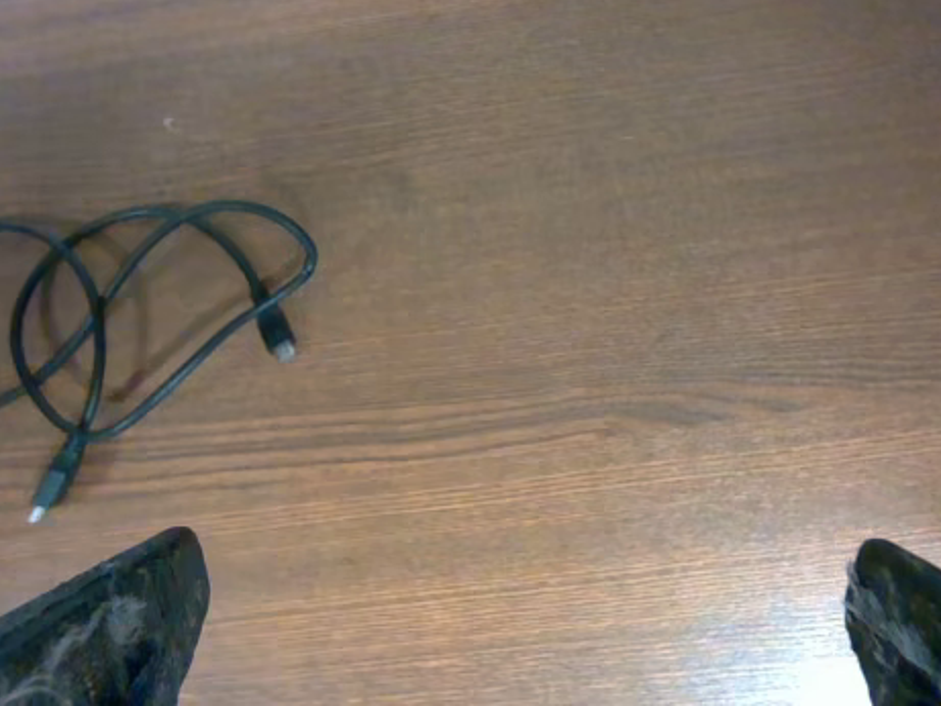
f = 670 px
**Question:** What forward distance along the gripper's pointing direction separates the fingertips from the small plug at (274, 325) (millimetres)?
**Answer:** 270mm or so.

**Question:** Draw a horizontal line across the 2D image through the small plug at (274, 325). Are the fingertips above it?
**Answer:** No.

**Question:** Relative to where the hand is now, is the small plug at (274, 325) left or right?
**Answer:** Should be left.

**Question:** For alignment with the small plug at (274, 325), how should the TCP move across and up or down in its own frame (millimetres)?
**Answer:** Shift 148mm to the left and 79mm down.

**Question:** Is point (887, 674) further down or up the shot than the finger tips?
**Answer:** Point (887, 674) is further down in the shot.

